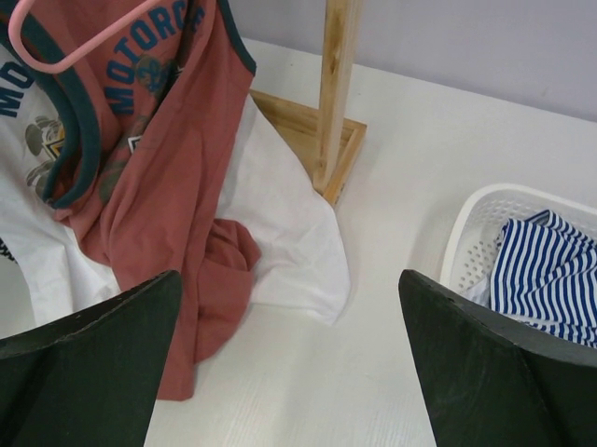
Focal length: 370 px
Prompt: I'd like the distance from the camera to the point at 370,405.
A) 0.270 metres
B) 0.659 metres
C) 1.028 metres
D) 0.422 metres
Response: D) 0.422 metres

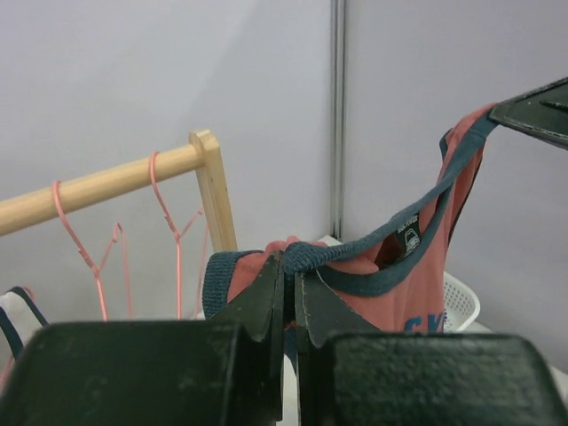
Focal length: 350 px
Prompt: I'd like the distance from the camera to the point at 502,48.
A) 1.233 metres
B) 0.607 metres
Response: B) 0.607 metres

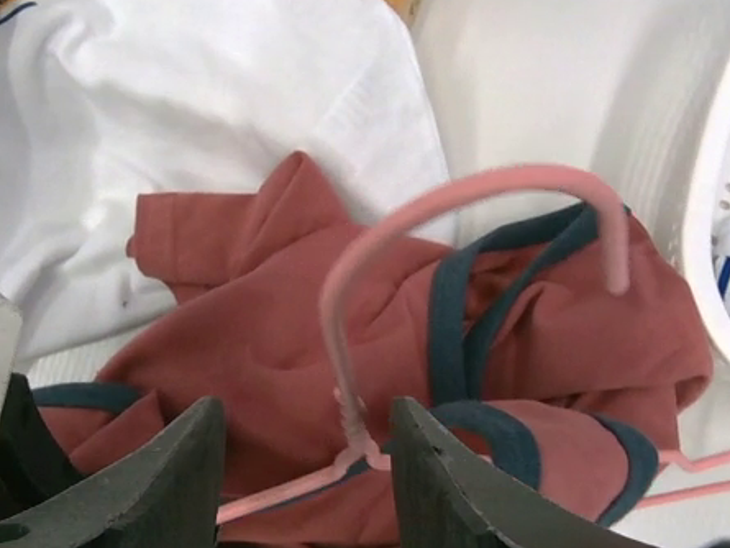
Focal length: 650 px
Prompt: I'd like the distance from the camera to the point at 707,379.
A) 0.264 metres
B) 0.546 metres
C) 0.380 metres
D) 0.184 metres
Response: A) 0.264 metres

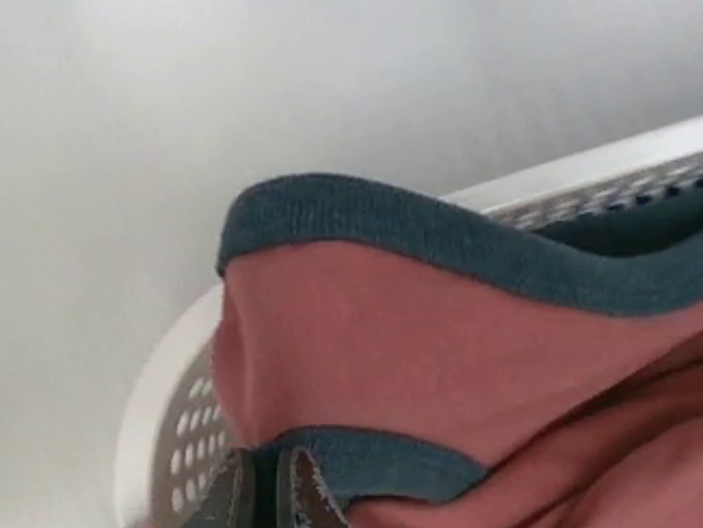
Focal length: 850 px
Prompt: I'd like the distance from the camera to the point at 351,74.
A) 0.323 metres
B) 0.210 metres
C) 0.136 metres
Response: A) 0.323 metres

